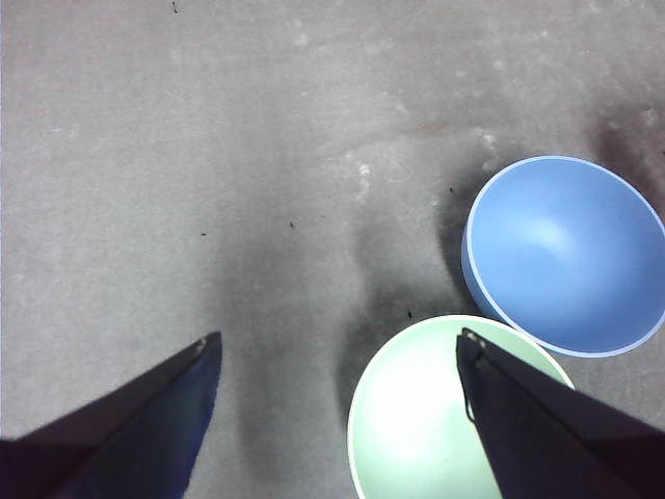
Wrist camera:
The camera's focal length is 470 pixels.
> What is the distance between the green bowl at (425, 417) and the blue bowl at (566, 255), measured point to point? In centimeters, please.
About 17.7 centimeters apart.
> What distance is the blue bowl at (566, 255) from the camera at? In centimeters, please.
Depth: 39.0 centimeters.
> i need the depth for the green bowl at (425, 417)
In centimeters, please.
34.7 centimeters.
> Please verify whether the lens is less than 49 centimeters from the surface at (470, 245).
yep
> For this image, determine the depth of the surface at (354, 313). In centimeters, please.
37.7 centimeters from the camera.
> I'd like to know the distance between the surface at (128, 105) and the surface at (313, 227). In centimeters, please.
Around 20.6 centimeters, point to point.
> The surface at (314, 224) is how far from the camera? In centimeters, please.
Somewhere near 40.2 centimeters.
